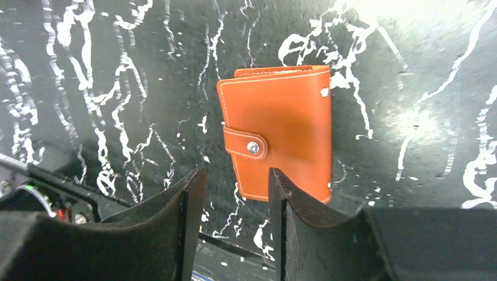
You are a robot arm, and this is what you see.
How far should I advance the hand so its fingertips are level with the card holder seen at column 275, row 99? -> Something like 5.6 cm.
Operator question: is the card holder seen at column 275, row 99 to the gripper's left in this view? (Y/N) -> N.
